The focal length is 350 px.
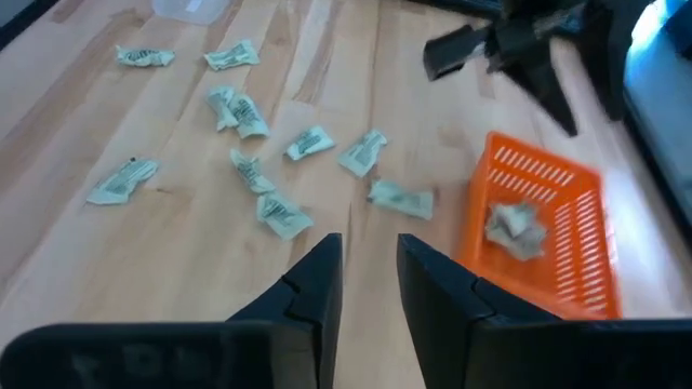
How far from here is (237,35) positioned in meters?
0.425

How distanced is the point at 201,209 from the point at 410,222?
18.1 cm

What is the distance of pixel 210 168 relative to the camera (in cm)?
31.3

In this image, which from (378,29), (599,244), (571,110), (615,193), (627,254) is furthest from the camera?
(378,29)

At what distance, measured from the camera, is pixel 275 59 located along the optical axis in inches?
16.26

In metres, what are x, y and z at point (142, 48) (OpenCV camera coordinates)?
(-0.220, -0.158, 0.380)

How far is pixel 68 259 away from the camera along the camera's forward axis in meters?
0.248

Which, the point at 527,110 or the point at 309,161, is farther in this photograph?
the point at 527,110

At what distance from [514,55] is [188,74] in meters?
0.313

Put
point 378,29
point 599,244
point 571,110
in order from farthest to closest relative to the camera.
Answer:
point 378,29 → point 599,244 → point 571,110

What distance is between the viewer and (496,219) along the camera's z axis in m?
0.321

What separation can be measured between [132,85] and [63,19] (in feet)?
0.431

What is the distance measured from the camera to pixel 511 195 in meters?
0.359

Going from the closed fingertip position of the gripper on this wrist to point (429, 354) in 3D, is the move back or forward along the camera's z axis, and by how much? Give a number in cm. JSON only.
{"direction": "back", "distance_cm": 2.9}

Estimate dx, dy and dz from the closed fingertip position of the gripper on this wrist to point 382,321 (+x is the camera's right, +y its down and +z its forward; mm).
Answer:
(18, 79, 158)

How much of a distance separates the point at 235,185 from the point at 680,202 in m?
0.474

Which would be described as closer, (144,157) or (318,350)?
(318,350)

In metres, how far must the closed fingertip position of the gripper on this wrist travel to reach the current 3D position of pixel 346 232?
0.195

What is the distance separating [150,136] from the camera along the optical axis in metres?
0.319

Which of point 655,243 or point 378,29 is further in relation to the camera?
point 378,29

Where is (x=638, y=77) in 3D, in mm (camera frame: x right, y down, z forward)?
(2023, -794, 2397)

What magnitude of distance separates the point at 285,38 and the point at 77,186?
284 mm

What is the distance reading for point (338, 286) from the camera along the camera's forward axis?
86 millimetres

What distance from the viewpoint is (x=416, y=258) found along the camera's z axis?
0.285 ft

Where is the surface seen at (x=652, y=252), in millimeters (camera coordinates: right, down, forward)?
(314, 61, 355)

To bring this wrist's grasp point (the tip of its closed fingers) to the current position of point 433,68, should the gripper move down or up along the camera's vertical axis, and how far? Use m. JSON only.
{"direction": "up", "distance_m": 0.100}

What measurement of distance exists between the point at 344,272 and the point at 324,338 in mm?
219
